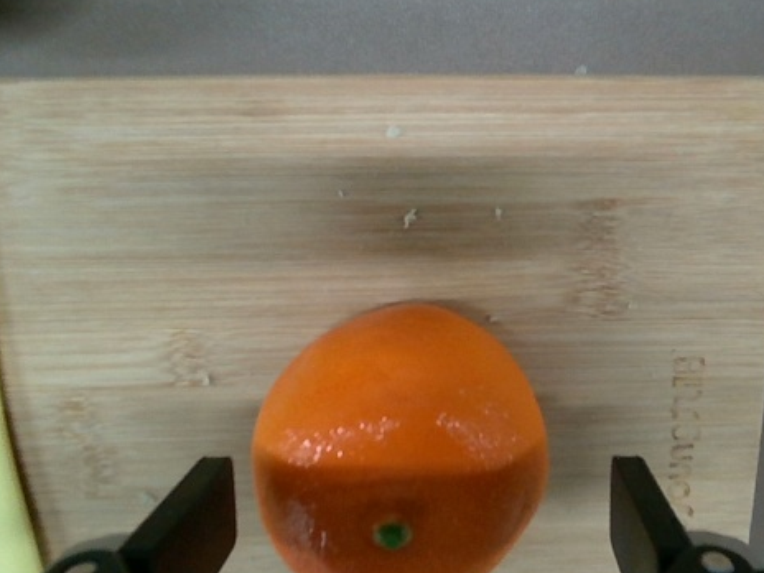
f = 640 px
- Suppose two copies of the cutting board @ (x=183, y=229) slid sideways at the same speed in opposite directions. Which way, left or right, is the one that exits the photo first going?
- Left.
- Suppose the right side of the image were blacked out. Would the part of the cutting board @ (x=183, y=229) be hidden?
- No.
